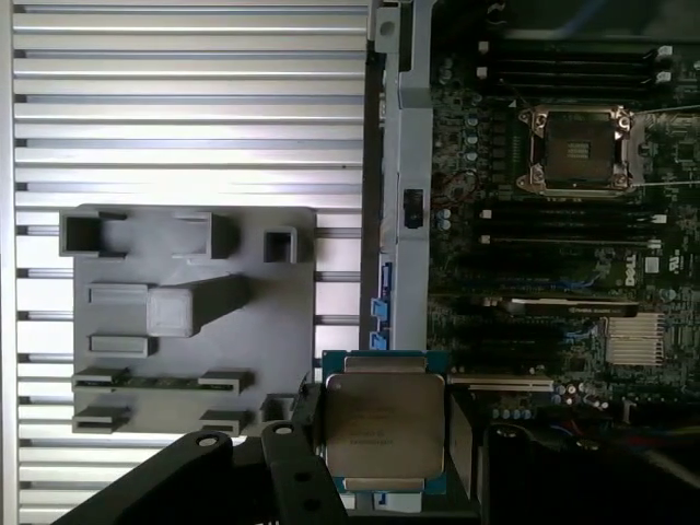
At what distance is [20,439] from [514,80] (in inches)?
21.73

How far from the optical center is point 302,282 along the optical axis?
387 millimetres

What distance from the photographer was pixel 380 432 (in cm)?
15.5

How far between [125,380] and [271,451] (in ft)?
1.107

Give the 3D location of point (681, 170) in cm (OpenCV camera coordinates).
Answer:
(28.3, -8.3, 36.5)

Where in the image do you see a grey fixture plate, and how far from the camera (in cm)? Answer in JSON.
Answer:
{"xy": [187, 234], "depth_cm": 38.5}

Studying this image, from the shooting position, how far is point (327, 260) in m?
0.390

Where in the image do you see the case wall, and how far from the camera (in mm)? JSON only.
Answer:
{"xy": [410, 164], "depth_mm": 216}

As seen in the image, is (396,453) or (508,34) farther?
(508,34)

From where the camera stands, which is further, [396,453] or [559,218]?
[559,218]

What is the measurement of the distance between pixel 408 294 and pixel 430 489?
91 mm

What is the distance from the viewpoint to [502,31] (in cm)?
35.2

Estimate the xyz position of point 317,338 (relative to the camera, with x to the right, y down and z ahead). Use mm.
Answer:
(-30, 64, 394)

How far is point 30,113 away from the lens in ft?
1.282

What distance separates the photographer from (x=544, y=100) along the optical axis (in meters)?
0.361

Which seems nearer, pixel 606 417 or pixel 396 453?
pixel 396 453

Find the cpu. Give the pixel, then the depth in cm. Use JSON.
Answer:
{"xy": [383, 424], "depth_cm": 15.5}

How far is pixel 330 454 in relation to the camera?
156 mm

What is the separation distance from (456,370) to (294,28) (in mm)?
330

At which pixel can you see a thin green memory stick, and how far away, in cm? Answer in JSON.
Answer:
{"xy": [165, 383], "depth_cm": 37.9}

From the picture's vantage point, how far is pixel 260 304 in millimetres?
387
